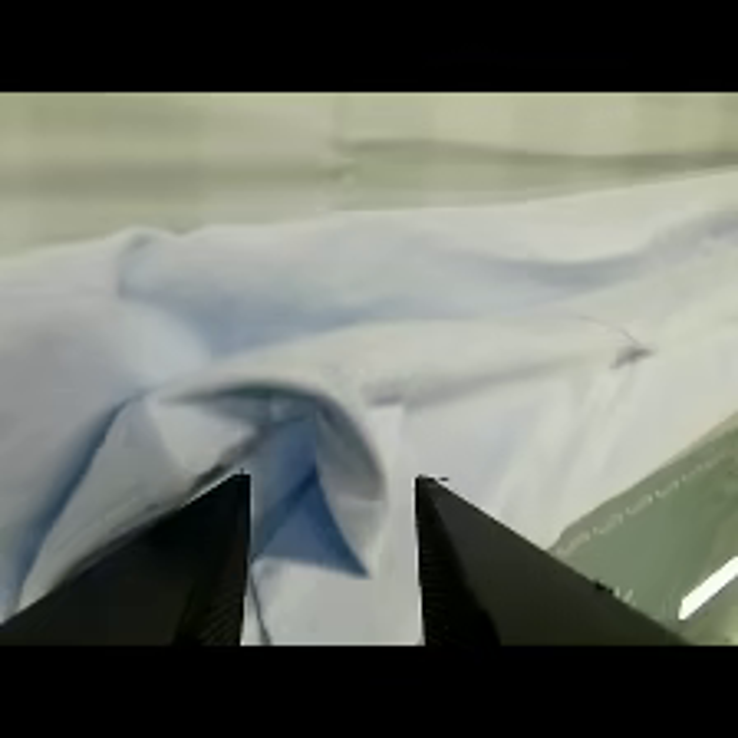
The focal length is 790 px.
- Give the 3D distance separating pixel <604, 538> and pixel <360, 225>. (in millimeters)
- roughly 272 millimeters
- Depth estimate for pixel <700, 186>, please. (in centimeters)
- The depth is 36.1 centimeters.
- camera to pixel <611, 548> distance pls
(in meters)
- 0.433 meters.
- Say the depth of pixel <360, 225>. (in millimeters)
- Looks like 222 millimeters.
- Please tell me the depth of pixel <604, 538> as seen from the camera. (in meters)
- Roughly 0.422 meters from the viewpoint.
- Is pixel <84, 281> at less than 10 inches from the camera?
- Yes
